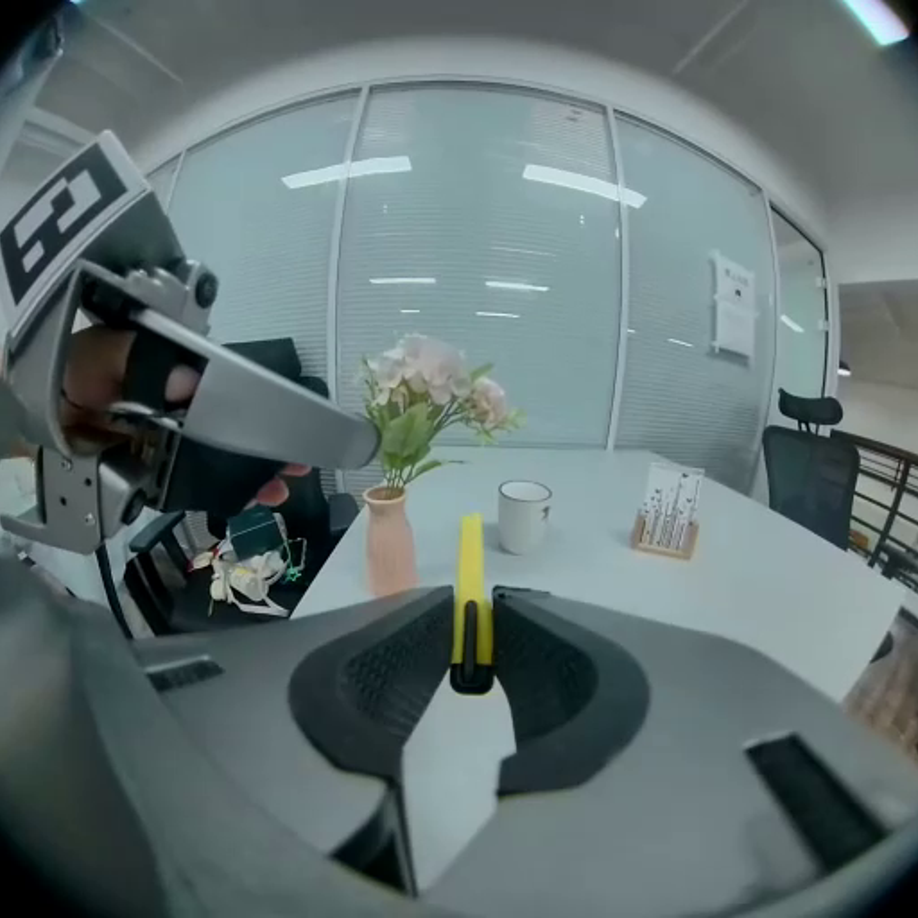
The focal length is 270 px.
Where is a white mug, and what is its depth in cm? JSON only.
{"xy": [524, 502], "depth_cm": 35.8}
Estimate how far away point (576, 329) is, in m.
0.94
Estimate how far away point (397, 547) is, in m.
0.28
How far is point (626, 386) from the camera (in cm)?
100.2
